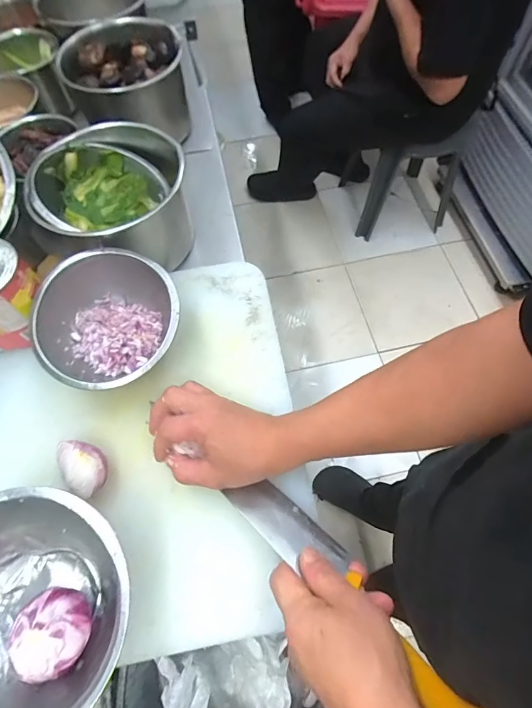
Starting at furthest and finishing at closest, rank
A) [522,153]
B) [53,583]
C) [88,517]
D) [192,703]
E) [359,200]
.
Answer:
1. [359,200]
2. [522,153]
3. [192,703]
4. [53,583]
5. [88,517]

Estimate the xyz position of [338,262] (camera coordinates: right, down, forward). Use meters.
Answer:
(0.295, -0.372, 1.602)

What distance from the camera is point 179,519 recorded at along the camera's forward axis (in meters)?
0.38

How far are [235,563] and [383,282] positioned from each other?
52.11 inches

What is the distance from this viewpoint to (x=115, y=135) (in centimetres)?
48.0

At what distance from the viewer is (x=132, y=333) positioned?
42.8 cm

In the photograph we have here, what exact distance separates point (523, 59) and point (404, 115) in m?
0.61

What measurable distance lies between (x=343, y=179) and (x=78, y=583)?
178.4cm

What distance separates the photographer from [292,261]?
5.187 ft

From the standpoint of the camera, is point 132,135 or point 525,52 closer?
point 132,135

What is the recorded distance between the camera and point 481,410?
0.909 ft

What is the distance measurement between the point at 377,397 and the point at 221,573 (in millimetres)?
214

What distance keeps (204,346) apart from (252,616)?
266mm

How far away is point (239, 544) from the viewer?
14.44 inches

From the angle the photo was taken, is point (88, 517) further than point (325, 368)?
No

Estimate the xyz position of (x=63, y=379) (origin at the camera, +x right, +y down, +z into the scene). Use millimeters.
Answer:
(-194, 24, 376)

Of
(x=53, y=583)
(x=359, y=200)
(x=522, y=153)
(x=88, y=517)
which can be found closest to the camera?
(x=88, y=517)

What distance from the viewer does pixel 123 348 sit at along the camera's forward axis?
0.43m

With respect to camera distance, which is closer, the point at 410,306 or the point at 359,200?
the point at 410,306

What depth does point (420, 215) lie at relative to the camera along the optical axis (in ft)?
5.47

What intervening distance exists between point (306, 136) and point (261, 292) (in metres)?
1.22

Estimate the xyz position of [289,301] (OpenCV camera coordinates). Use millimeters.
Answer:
(89, -197, 1483)

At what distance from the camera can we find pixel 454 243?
1.59m
